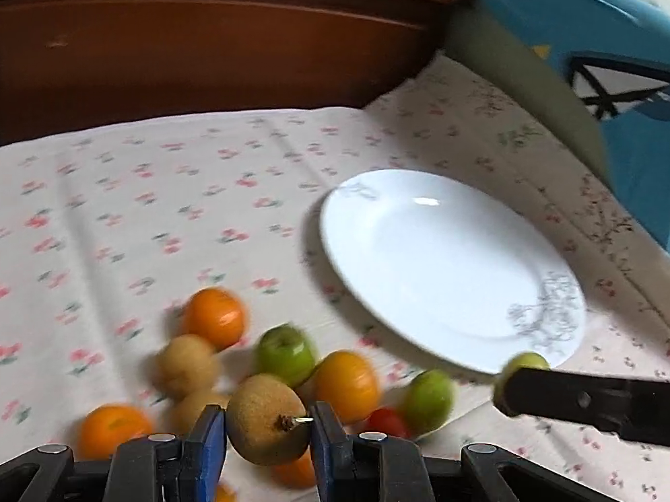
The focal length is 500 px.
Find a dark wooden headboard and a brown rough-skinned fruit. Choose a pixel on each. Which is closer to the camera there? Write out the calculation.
Dark wooden headboard: at (201, 16), depth: about 38.6 cm
Brown rough-skinned fruit: at (186, 369), depth: about 22.2 cm
Depths: 22.2 < 38.6
Closer: brown rough-skinned fruit
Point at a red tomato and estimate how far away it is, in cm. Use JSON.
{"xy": [384, 420], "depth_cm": 22.8}
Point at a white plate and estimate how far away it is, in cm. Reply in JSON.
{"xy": [444, 265], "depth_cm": 33.9}
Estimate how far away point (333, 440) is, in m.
0.114
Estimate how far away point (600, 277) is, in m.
0.345
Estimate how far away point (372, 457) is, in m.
0.105
